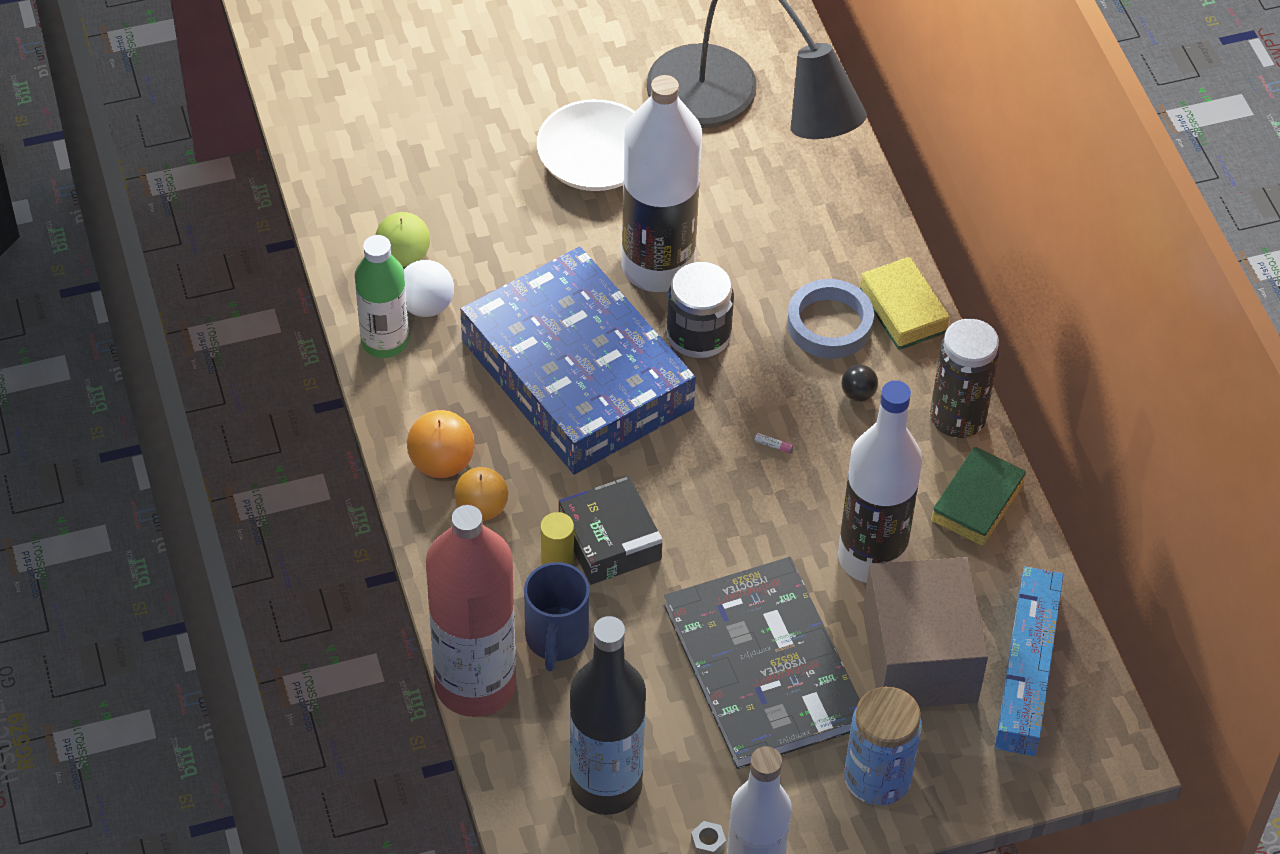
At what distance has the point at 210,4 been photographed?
178.61 inches

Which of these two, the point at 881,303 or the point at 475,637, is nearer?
the point at 475,637

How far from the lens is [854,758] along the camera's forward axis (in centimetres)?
300.1

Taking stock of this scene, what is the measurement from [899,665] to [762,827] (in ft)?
0.904

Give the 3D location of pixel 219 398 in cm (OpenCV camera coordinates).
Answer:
(-65.3, -4.4, 452.0)

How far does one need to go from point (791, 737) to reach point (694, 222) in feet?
2.155

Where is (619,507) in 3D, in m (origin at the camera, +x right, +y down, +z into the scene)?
(-0.023, 0.089, 3.219)

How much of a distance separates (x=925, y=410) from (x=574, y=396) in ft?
1.347

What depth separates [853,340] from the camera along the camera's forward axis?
3.388 metres

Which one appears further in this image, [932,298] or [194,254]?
[194,254]

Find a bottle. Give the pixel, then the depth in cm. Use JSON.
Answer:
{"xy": [471, 616], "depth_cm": 294.7}

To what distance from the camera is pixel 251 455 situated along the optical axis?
175.45 inches

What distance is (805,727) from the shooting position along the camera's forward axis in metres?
3.081

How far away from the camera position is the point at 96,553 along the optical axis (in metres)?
4.344

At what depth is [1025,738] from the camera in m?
3.065

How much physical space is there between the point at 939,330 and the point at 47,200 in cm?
189.5

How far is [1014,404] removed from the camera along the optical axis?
364.3 cm

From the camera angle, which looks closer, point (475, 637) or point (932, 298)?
point (475, 637)
